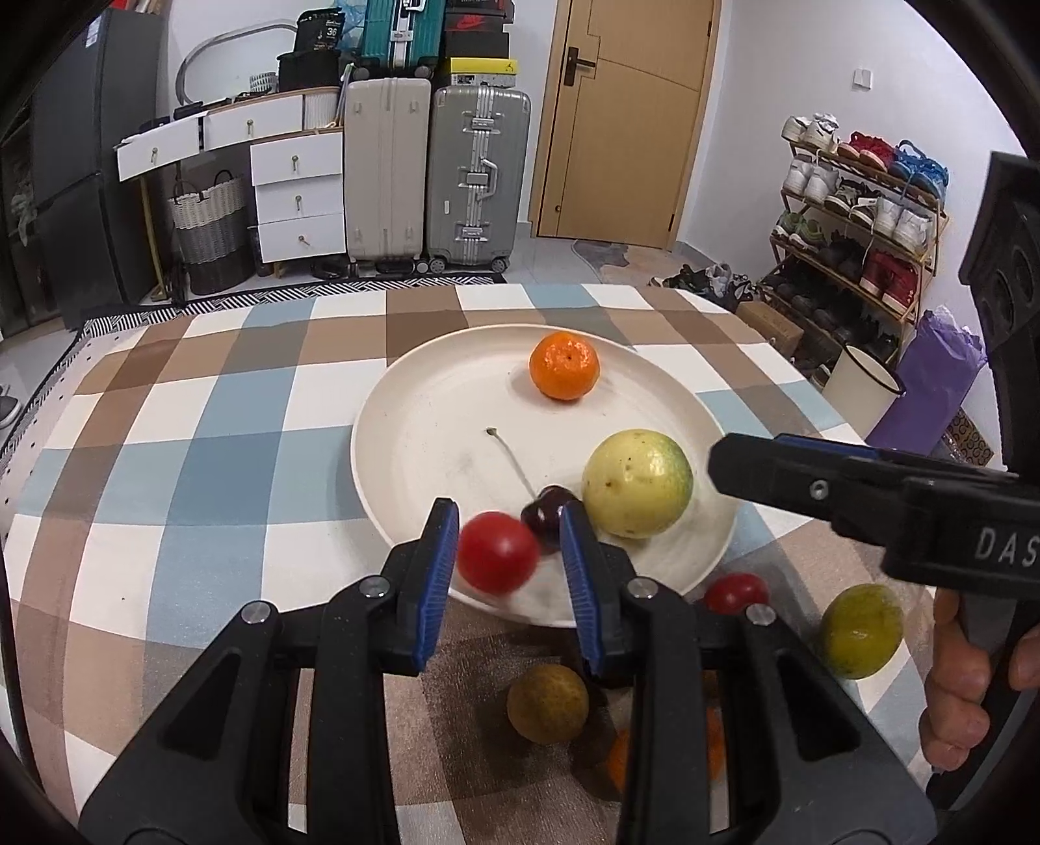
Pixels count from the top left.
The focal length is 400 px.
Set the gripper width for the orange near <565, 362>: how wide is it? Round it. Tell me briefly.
About 5cm across.
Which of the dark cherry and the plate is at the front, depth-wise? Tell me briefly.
It's the dark cherry.
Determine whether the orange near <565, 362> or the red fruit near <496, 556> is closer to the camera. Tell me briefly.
The red fruit, by the look of it.
